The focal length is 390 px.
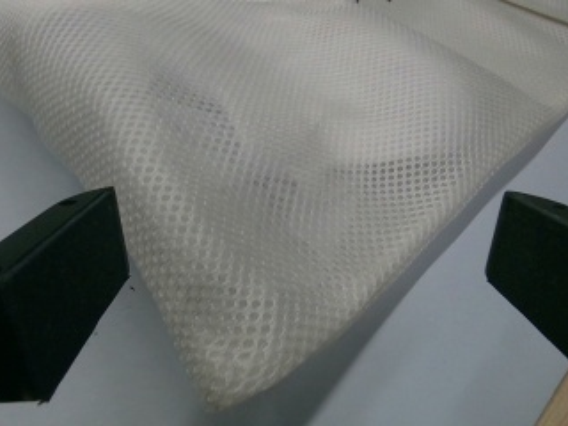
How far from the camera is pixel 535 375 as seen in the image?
15.5 centimetres

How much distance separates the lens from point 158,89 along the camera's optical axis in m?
0.180

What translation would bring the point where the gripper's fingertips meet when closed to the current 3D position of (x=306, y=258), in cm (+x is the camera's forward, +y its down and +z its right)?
(4.8, 1.7, 0.0)

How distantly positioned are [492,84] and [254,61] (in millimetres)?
143

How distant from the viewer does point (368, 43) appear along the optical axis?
252 millimetres

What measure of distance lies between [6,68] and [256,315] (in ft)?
0.599

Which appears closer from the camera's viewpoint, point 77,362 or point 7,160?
point 77,362

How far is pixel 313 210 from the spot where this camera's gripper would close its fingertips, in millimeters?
63

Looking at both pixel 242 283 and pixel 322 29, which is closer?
pixel 242 283

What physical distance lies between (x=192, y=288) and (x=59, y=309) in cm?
6.5

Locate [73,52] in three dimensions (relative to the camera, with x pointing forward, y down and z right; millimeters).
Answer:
(175, -74, -97)

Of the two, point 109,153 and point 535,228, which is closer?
point 535,228

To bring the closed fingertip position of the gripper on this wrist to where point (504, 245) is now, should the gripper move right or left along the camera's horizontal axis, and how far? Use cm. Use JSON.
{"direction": "right", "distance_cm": 4.2}

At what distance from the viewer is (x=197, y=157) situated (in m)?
0.169

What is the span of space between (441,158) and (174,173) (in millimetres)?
131

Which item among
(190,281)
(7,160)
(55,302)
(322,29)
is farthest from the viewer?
(322,29)

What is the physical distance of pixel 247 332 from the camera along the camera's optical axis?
0.127 metres

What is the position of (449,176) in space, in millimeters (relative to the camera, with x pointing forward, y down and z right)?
(191, -18, 82)

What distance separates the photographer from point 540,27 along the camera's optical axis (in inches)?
12.55

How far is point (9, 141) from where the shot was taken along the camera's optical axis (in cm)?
21.4

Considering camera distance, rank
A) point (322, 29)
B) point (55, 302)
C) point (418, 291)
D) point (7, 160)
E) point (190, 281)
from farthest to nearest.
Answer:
point (322, 29)
point (7, 160)
point (418, 291)
point (190, 281)
point (55, 302)

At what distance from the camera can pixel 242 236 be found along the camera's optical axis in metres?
0.152

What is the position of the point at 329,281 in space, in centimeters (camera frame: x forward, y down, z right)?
(15.1, 2.7, 1.8)

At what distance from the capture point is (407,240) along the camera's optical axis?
0.169 metres

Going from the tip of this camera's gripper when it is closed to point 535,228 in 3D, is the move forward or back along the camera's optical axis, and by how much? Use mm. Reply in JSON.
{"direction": "back", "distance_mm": 30}

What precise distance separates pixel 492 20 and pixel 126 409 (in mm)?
377

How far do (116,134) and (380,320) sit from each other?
0.442 ft
